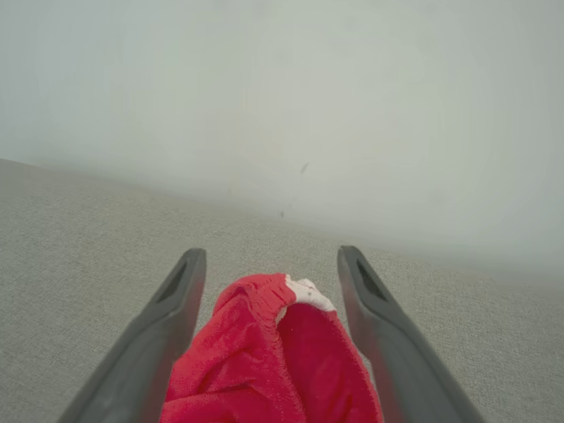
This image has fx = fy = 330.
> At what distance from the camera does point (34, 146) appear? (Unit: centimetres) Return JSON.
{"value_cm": 63.5}
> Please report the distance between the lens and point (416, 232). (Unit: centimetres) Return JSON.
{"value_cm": 46.2}
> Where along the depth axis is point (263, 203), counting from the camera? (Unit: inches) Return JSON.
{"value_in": 20.7}
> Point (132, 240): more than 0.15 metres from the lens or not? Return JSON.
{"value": true}
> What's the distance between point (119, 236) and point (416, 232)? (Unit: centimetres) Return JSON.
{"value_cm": 38.1}
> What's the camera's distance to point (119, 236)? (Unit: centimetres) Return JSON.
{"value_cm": 35.6}
